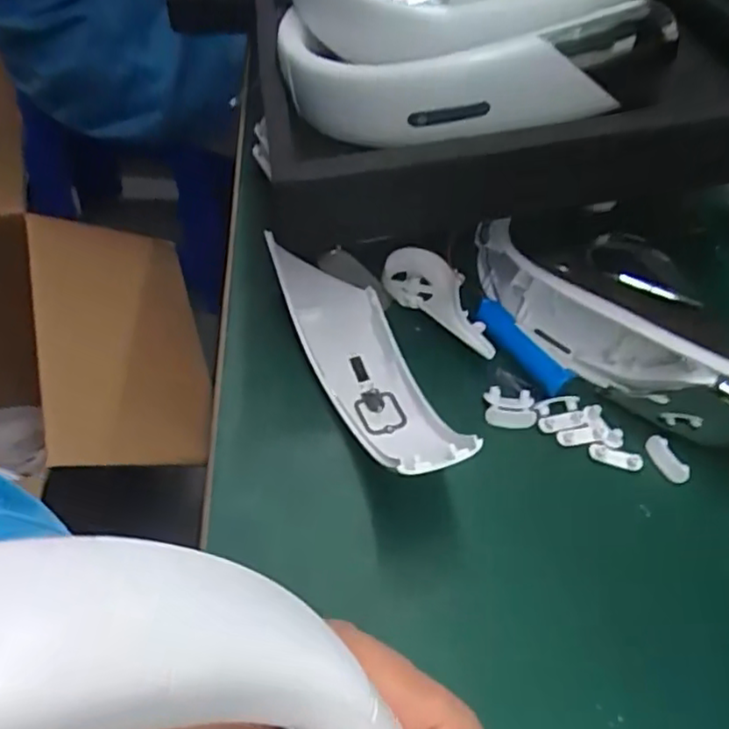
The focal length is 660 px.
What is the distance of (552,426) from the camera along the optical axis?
0.36m

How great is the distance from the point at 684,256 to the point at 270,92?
1.001 ft

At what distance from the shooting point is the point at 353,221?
1.180 ft

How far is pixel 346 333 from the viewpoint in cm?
37.6

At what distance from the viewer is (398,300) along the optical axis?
1.332 ft

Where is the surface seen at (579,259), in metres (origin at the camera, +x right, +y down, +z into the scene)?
(0.144, -0.070, 0.444)

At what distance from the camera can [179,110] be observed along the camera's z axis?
1.09m

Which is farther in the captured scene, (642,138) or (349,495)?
(349,495)

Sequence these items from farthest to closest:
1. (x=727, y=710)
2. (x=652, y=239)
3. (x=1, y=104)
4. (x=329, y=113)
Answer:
(x=1, y=104), (x=652, y=239), (x=329, y=113), (x=727, y=710)

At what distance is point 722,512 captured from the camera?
34.2 cm

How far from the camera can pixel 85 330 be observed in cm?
103.5

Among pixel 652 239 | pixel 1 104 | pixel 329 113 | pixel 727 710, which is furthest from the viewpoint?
pixel 1 104

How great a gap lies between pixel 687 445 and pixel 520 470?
0.10m

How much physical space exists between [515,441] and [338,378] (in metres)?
0.10

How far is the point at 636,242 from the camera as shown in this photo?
46.6cm

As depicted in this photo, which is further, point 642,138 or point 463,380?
point 463,380

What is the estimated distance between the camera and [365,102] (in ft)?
1.07

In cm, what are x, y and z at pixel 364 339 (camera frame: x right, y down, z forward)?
(0.0, -1.4, 37.4)

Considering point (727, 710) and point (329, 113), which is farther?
point (329, 113)

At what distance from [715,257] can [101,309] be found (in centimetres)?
85.4

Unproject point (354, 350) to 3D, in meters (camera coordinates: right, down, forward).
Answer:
(-0.006, -0.008, 0.374)

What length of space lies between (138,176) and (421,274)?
2.02 m

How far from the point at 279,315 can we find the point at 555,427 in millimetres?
167
